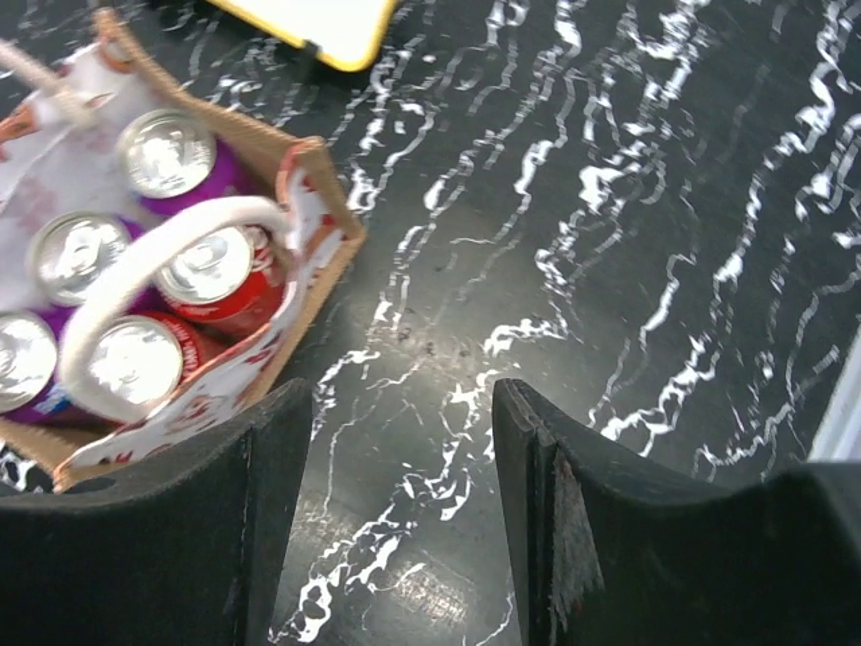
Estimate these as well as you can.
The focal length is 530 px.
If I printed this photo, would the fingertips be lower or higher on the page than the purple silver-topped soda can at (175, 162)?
Lower.
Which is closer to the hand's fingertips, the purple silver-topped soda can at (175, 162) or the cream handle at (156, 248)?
The cream handle.
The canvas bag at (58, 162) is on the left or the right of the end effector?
Left.
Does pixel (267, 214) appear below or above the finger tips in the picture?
Above.
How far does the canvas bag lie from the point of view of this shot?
29.5 cm.
